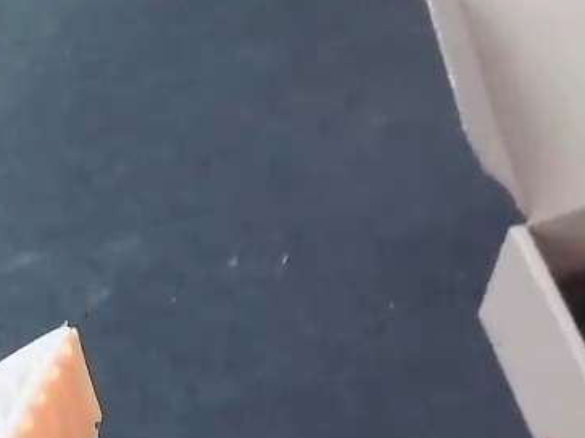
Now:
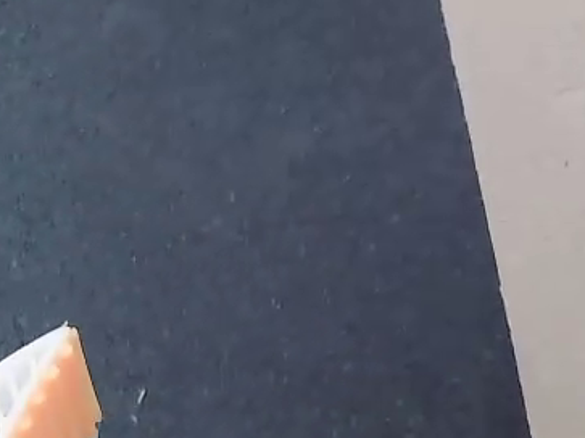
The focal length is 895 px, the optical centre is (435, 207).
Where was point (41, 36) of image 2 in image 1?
[205, 56]
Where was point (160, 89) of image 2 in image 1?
[289, 87]
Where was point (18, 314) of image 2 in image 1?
[199, 212]
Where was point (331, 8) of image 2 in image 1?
[395, 43]
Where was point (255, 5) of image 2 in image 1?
[347, 41]
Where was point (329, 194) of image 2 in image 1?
[400, 144]
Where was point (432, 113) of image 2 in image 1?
hidden
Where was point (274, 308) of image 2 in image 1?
[369, 206]
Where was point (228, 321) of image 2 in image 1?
[340, 213]
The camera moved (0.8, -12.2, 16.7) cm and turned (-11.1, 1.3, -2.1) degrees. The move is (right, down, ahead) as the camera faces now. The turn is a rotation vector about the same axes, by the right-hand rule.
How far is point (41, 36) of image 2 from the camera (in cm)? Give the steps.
Same point in image 1: (205, 56)
Lens distortion: too large to triangulate
Depth ≈ 29.6 cm
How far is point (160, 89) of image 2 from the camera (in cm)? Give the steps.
Same point in image 1: (289, 87)
Lens distortion: too large to triangulate
Depth ≈ 29.7 cm
